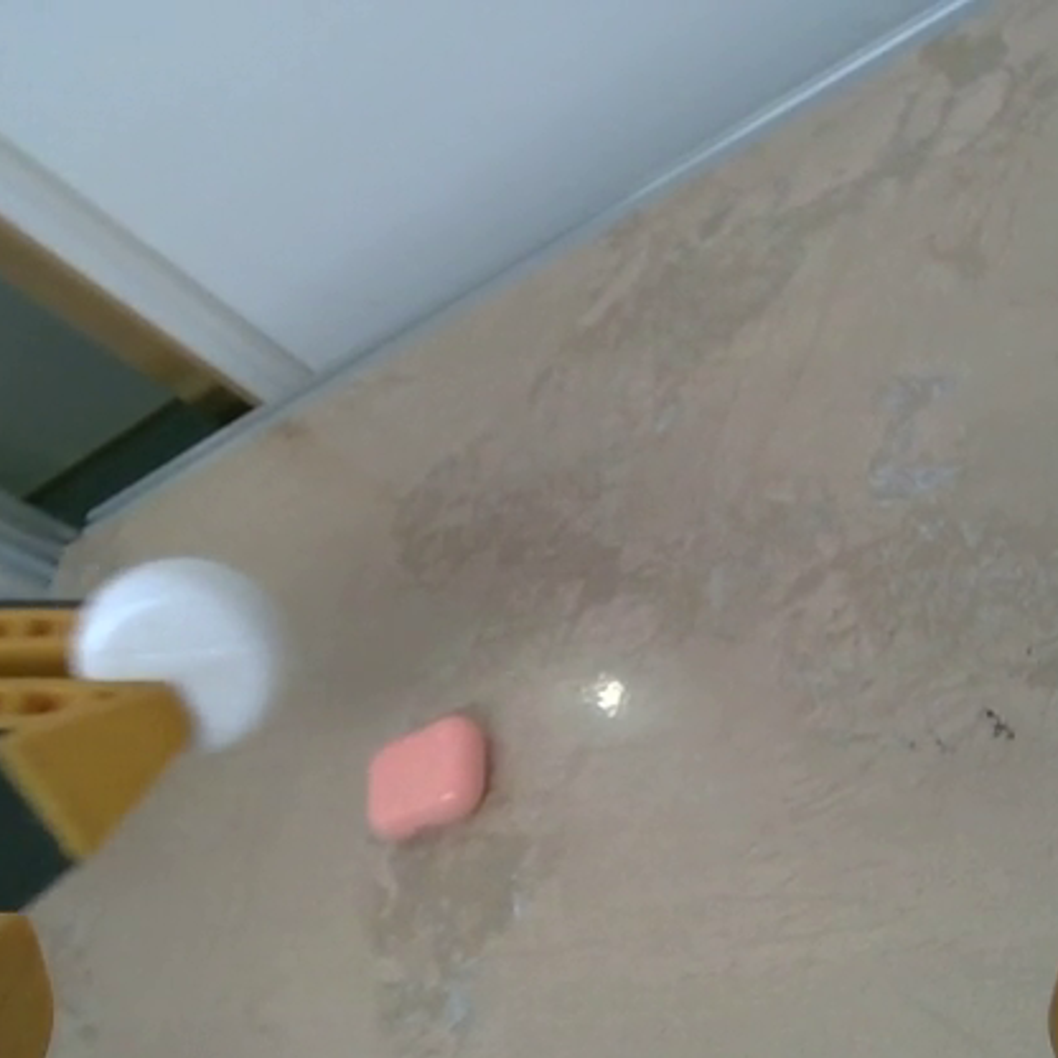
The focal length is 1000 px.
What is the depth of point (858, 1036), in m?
0.277
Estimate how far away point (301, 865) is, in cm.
47.0
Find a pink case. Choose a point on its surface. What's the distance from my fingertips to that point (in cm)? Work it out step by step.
Where the fingertips would meet: at (548, 965), depth ≈ 9.4 cm
Pink case: at (428, 779), depth ≈ 41.1 cm
Forward = object depth − fingertip depth = 41.1 − 9.4 = 31.7 cm
Right of the fingertips ≈ -4.7 cm
Down from the fingertips ≈ 3.8 cm
Distance = √(forward² + right² + down²) = √(31.7² + (-4.7)² + 3.8²) = 32.3 cm
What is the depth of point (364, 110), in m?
0.611
